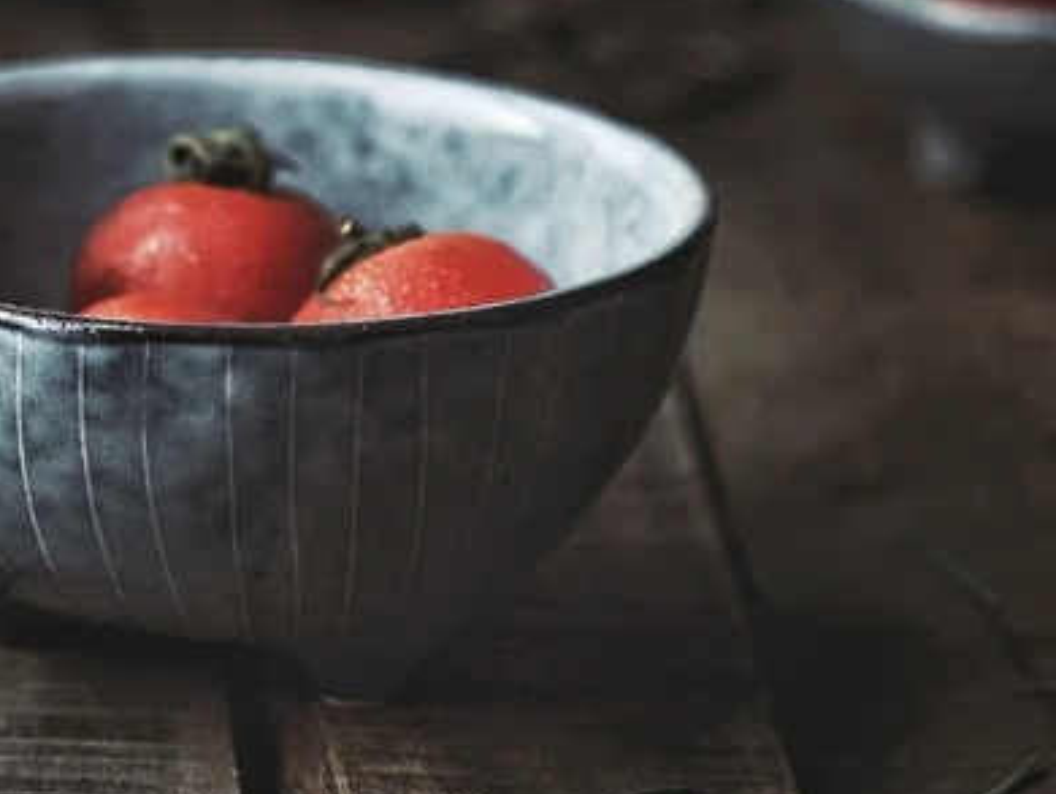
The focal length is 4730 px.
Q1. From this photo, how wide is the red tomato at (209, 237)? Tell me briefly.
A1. The red tomato at (209, 237) is approximately 0.04 metres in width.

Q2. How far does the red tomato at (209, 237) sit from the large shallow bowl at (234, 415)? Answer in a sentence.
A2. Taking depth into account, the large shallow bowl at (234, 415) and the red tomato at (209, 237) are 0.06 metres apart.

